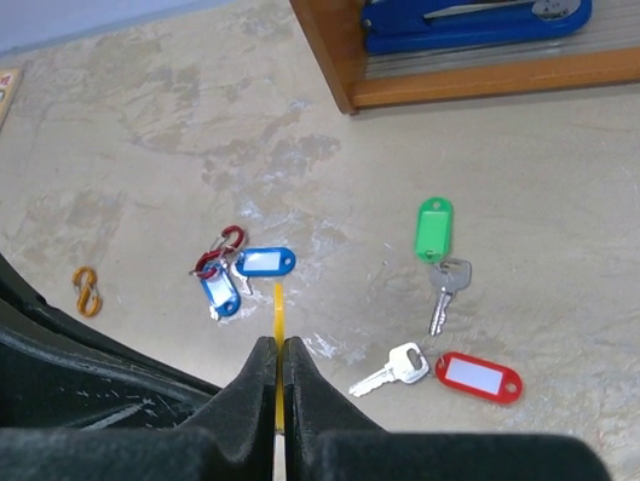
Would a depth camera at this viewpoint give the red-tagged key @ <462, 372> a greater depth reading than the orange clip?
no
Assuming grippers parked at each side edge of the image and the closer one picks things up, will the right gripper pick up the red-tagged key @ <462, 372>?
yes
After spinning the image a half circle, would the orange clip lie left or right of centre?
right
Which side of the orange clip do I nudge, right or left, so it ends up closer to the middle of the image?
left
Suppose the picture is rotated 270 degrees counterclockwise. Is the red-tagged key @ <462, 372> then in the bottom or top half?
bottom
